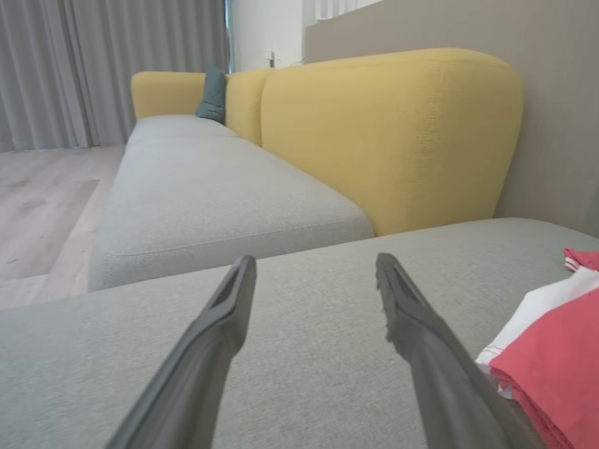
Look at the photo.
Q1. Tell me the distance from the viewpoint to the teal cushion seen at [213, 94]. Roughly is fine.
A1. approximately 2.2 metres

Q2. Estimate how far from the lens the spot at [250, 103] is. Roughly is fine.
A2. approximately 1.6 metres

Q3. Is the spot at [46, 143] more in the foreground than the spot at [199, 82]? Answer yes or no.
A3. no

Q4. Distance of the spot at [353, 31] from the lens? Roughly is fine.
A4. approximately 1.3 metres

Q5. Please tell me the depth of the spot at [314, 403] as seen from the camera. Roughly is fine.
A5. approximately 0.2 metres

